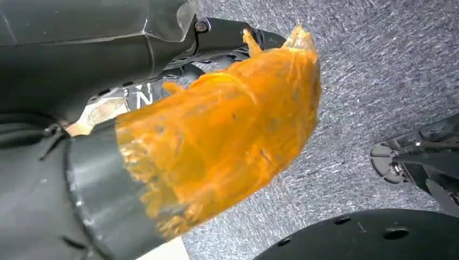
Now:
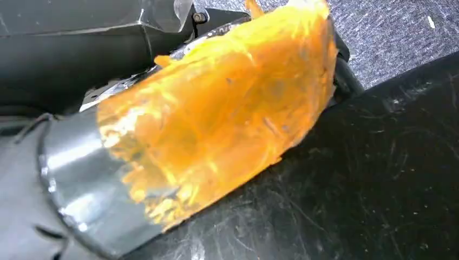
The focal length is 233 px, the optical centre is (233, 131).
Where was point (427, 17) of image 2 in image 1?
out of view
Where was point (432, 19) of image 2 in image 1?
out of view
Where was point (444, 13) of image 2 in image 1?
out of view
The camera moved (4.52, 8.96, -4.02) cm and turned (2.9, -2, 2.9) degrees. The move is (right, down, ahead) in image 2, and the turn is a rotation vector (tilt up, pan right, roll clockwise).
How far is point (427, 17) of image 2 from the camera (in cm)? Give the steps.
Same point in image 1: out of view, so can't triangulate
Depth by eye ≈ 32.2 cm
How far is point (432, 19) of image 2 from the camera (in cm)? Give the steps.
Same point in image 1: out of view, so can't triangulate
Depth by eye ≈ 32.1 cm
